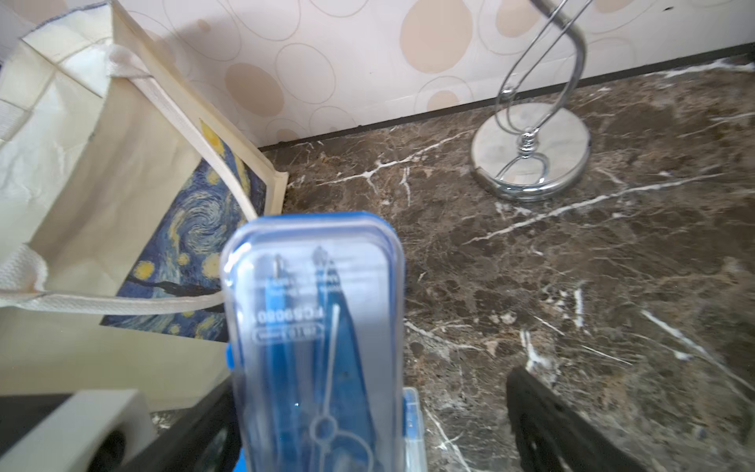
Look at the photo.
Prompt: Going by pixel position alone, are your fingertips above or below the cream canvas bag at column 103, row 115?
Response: In the photo, the fingertips are below the cream canvas bag at column 103, row 115.

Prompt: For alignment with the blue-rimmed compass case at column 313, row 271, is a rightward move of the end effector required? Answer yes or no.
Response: no

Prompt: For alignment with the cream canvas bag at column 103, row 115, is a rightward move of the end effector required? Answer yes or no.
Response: no

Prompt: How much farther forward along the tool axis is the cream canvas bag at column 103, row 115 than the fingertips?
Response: I'd say 14.7 centimetres.

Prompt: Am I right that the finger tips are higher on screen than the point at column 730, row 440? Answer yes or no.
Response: Yes.

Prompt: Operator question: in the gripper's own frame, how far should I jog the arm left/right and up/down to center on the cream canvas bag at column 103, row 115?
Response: Go 20.4 centimetres left and 7.4 centimetres up.

